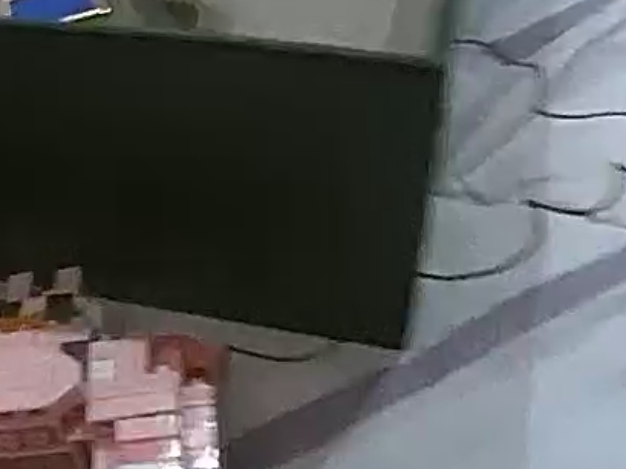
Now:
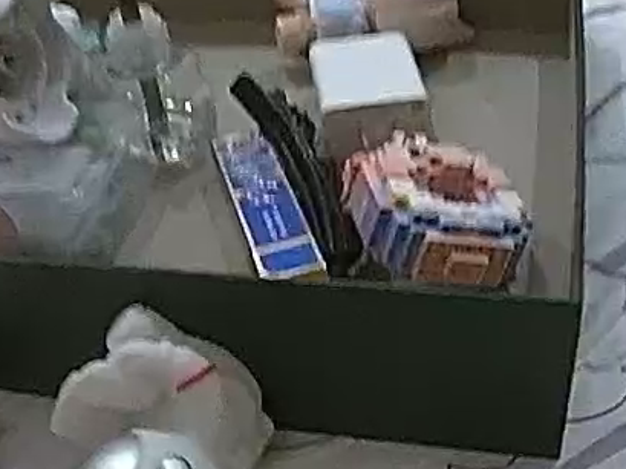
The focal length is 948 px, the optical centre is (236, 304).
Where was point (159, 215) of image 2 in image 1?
out of view
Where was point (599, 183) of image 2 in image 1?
out of view
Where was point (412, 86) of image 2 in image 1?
out of view
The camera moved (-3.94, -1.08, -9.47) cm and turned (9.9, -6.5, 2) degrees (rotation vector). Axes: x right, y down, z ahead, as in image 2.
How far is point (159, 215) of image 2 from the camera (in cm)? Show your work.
Same point in image 1: out of view, so can't triangulate
Estimated depth ≈ 33.5 cm
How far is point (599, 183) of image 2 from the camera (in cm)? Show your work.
Same point in image 1: out of view, so can't triangulate
Estimated depth ≈ 30.7 cm
